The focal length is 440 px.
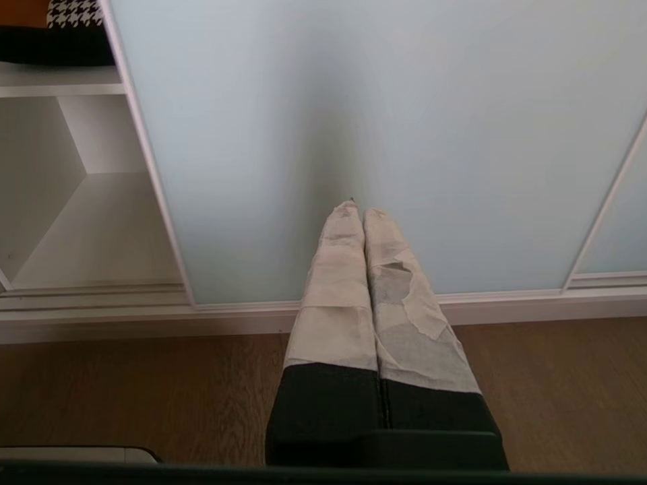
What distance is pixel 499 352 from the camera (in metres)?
0.866

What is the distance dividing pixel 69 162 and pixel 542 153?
3.725 ft

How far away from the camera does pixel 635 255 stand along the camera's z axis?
84.1 centimetres

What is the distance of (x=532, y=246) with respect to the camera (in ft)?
2.676

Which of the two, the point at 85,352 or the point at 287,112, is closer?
the point at 287,112

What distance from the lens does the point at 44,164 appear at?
1061 millimetres

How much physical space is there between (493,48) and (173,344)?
0.793 m

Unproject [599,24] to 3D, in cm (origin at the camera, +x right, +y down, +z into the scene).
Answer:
(36.0, -28.4, 56.7)

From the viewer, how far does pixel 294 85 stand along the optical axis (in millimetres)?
607

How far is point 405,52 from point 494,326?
0.590m

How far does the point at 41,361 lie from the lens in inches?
34.81

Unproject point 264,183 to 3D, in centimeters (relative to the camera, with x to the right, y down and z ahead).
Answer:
(-9.5, -9.5, 70.9)

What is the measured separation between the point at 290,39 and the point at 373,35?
10.8 cm

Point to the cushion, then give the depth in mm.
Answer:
[21,31], 660 mm

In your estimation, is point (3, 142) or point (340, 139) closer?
point (340, 139)

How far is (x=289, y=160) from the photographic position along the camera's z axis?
0.683m

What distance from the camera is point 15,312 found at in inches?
35.08
